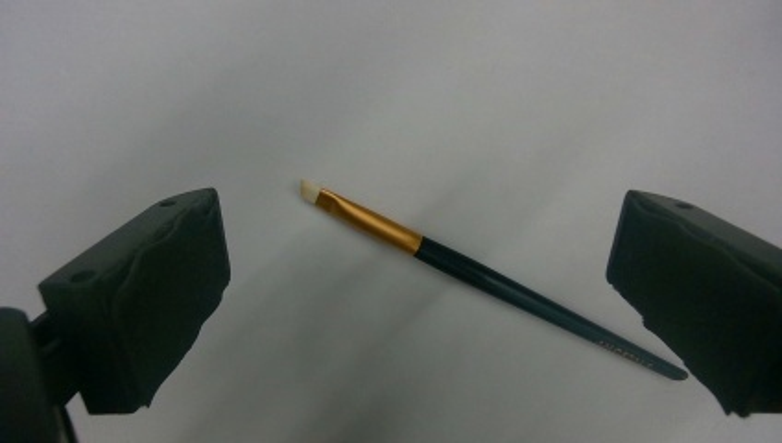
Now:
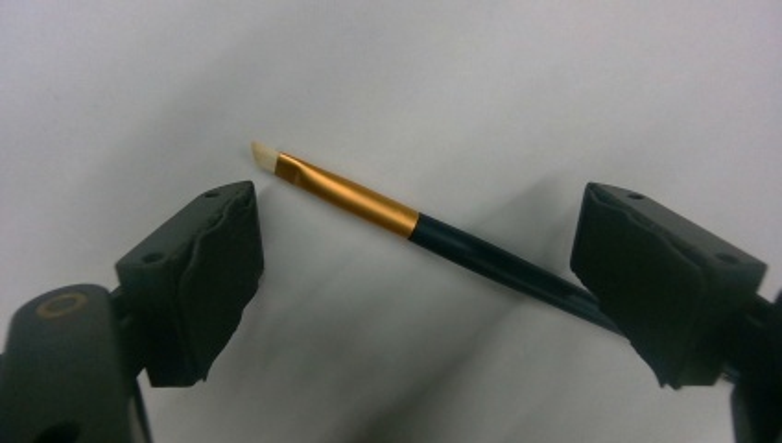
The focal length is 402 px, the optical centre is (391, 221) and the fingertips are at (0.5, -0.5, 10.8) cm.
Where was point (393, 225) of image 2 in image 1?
[401, 244]
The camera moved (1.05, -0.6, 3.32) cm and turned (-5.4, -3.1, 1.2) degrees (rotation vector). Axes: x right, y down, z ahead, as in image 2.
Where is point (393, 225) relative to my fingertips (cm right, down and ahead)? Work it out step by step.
Same point in image 1: (401, 244)
Lens distortion: small
Without the rotation = (401, 244) rotated by (5.4, 3.1, -1.2) degrees = (423, 206)
Parallax in x = 423 - 393 = 30 px
Pixels from centre = 423 - 391 = 32 px
Depth = (focal length * move right - pixels from centre * move ahead) / parallax = (402 * 1.05 - 32 * 3.32) / 30 = (422.1 - 106.24) / 30 = 315.86 / 30 = 10.5 cm
Right of the camera = (x - centre x) * depth / focal length = (393 - 391) * 10.5 / 402 = 0.1 cm
Down from the camera = (y - centre y) * depth / focal length = (225 - 221) * 10.5 / 402 = 0.1 cm
From the fingertips = (right, down, depth) - fingertips = (0.1, 0.1, 10.5) - (0.5, -0.5, 10.8) = (-0.4, 0.6, -0.3) cm
Between the fingers? yes
